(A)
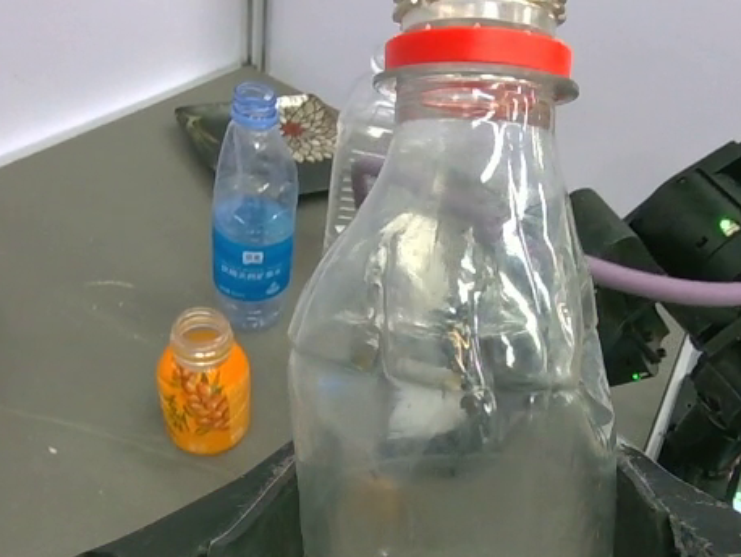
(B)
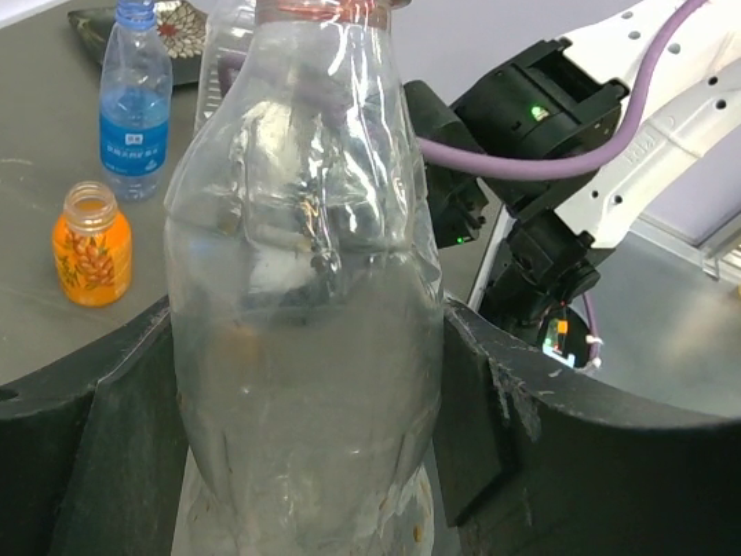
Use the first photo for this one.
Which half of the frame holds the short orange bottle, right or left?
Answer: Left
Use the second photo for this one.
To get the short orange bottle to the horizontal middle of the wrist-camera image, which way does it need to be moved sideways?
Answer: Right
